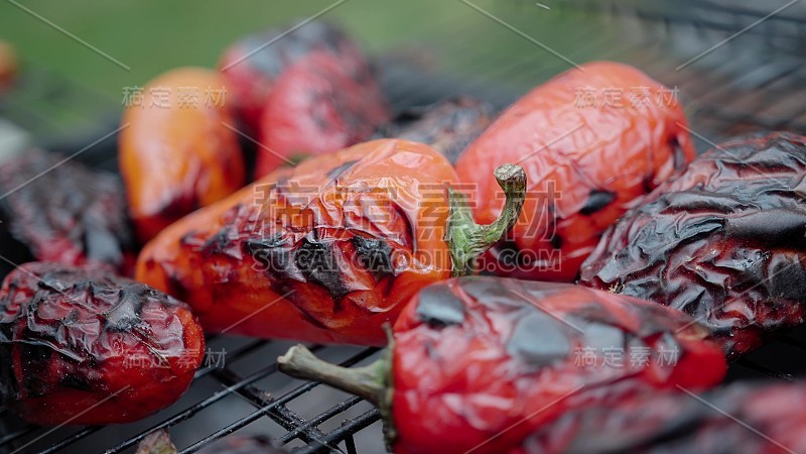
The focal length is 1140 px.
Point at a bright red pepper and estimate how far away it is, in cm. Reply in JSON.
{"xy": [326, 245], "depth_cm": 34.8}
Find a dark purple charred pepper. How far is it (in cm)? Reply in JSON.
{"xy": [443, 124], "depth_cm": 42.9}
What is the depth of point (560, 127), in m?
0.369
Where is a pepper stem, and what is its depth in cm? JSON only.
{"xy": [476, 233], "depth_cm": 35.4}
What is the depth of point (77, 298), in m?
0.353
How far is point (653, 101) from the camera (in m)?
0.376
